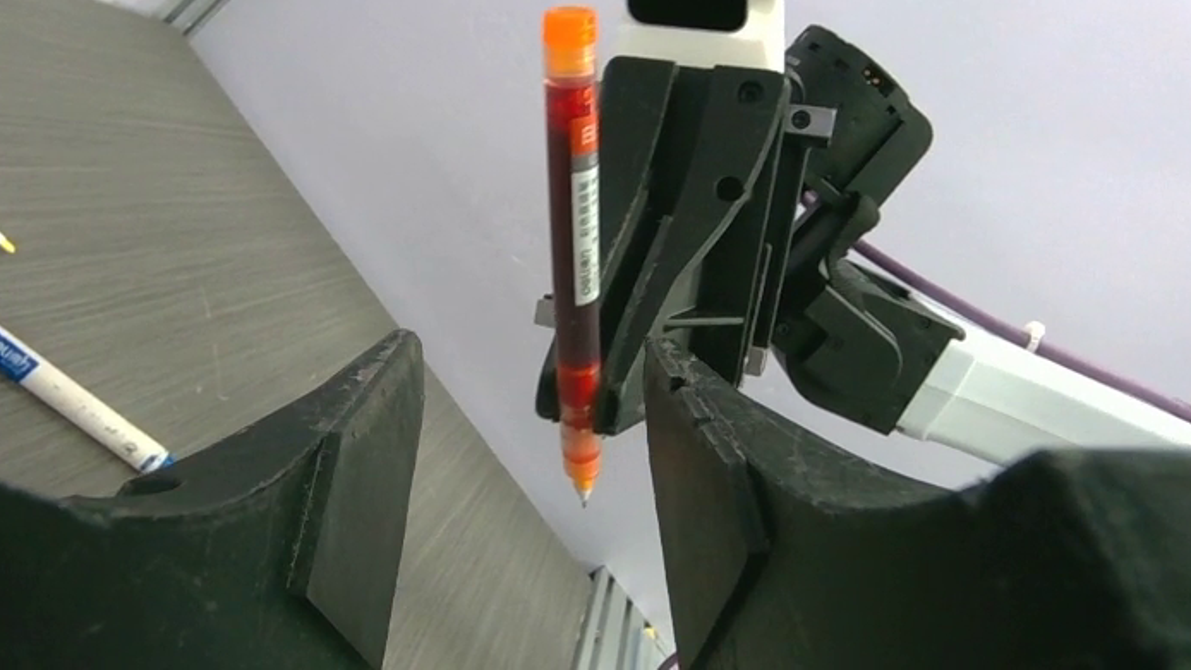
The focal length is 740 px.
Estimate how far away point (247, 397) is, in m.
0.481
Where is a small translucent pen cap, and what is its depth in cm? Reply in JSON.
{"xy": [572, 21], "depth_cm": 12.5}
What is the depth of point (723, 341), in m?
0.229
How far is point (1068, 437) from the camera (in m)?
0.334
